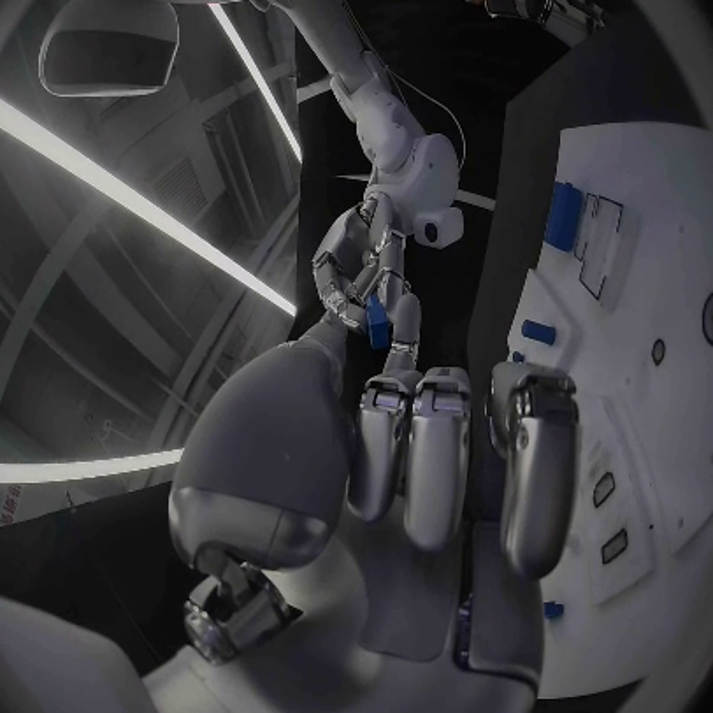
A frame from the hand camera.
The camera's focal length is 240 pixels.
Input: Estimate depth: the spot at x=244, y=343. Give it in metres.
Output: About 2.59 meters from the camera.
Input: Give me the range from the camera to the spot at x=239, y=290. Give it in metres.
Output: 2.17 meters from the camera.
Input: Measure the straight-line distance from the spot at x=540, y=318 to the spot at x=129, y=355. Give it in metres.
Output: That's roughly 2.82 meters.
